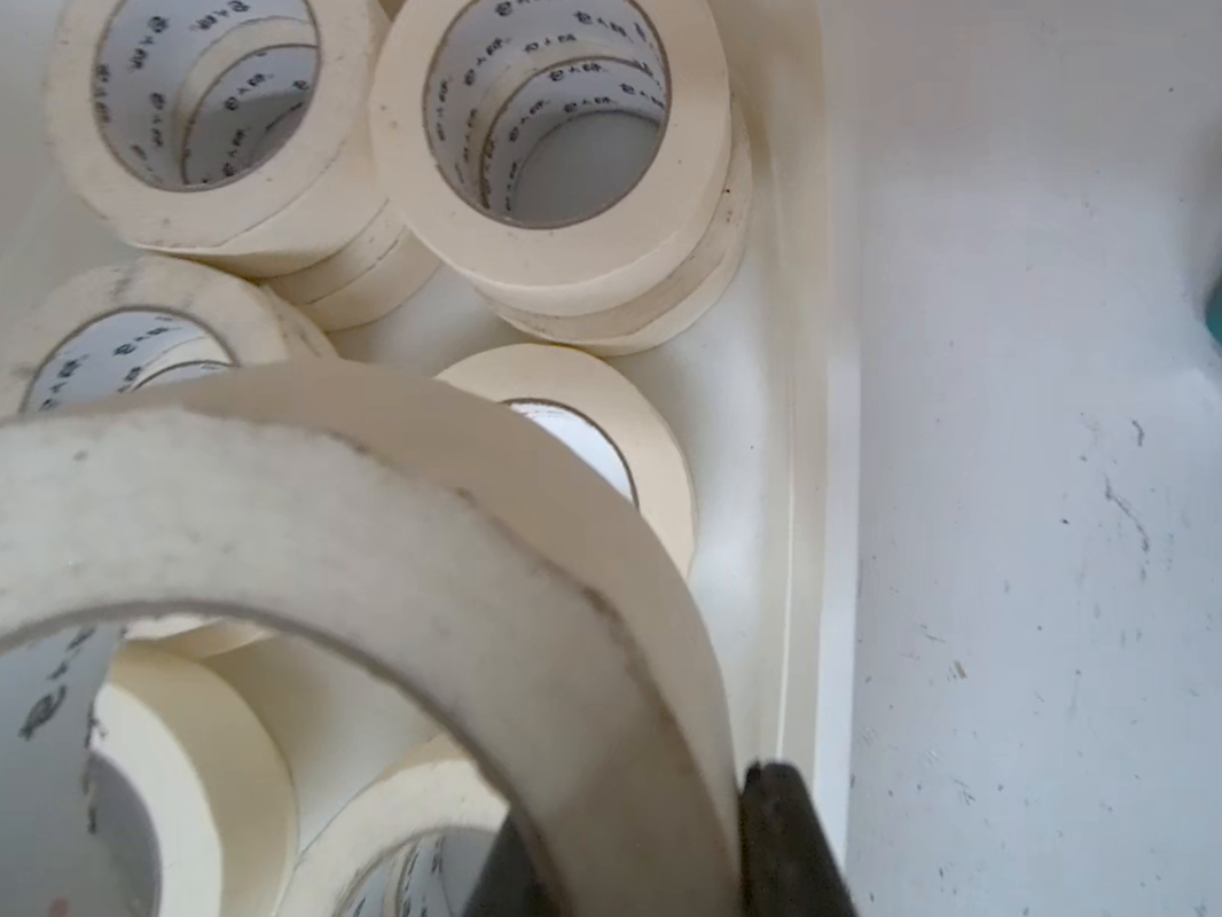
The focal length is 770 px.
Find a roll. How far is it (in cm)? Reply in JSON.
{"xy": [549, 85], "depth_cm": 28.6}
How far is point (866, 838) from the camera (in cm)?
27.6
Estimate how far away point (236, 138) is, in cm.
29.0
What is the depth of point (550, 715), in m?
0.066
